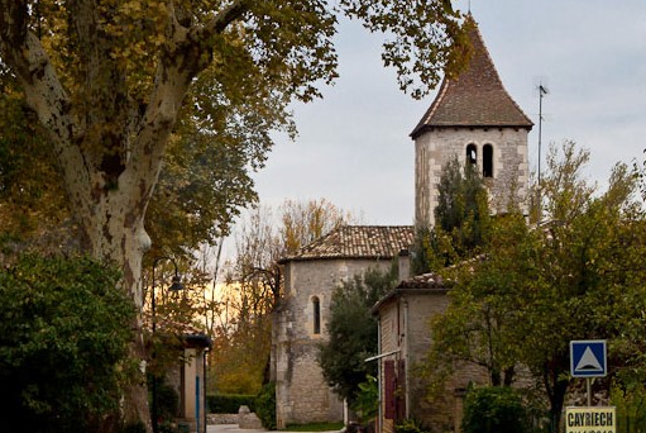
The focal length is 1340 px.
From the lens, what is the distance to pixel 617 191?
2025 inches

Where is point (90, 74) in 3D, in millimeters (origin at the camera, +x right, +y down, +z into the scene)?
(-4605, -2819, 26256)

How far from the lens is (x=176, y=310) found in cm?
3737

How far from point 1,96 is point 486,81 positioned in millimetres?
45887

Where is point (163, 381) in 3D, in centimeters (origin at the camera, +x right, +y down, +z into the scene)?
(-516, 535, 4309)

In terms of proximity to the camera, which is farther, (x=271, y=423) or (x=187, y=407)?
(x=271, y=423)

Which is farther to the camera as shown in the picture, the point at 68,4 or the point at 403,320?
the point at 403,320

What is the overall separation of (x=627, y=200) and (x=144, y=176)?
27337 millimetres

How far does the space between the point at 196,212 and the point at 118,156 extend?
460 inches

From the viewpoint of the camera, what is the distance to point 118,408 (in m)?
25.2

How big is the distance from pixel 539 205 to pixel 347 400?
39.8ft

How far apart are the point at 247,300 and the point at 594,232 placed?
47403 mm

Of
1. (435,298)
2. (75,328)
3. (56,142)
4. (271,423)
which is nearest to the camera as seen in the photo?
(75,328)

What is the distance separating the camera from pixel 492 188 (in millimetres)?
65924

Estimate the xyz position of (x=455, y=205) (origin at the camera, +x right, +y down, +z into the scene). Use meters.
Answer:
(5.14, -0.42, 52.21)

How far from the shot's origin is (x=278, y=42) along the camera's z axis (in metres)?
26.1

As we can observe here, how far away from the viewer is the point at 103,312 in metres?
22.3

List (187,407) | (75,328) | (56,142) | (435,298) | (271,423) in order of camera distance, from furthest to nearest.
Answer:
(271,423), (187,407), (435,298), (56,142), (75,328)

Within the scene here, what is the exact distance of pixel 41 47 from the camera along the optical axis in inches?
1018

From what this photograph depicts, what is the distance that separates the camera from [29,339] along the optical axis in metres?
21.4

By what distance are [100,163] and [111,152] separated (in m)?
0.33

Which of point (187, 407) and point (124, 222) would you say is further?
point (187, 407)

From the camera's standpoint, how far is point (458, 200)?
49.9 meters
